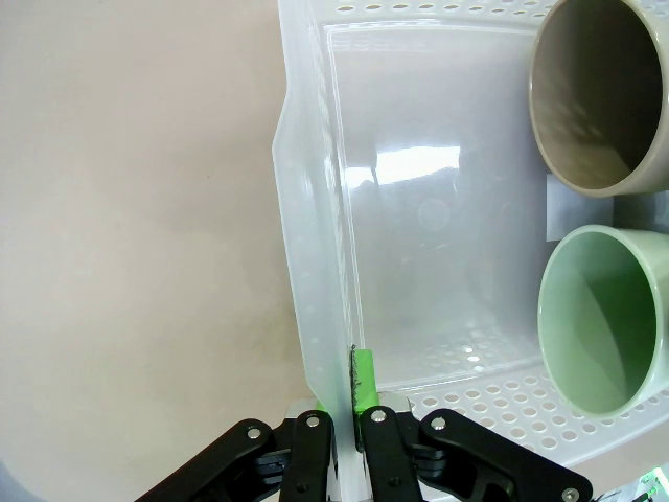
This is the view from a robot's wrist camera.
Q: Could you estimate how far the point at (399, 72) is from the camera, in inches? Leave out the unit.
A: 6.8
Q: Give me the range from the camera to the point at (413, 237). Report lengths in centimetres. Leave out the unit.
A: 19.4
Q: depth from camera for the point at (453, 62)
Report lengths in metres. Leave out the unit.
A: 0.172
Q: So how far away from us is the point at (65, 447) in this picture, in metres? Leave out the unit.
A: 0.255
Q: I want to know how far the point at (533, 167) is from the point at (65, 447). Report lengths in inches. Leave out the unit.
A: 16.9
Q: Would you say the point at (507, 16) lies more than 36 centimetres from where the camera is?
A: no
